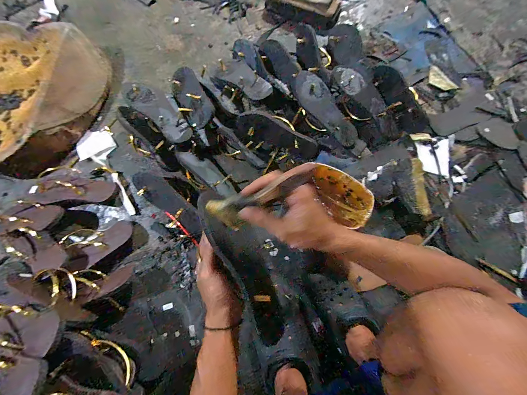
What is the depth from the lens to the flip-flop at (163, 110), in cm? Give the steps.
Opposite edges: (130, 85), (190, 138)
True span across the view ≈ 21.7 cm
Apparent span = √((190 − 130)² + (138 − 85)²) = 80 px
Focal length ≈ 230 px
Distance = focal length × true span ÷ apparent span = 230 × 21.7 ÷ 80 = 62.4 cm
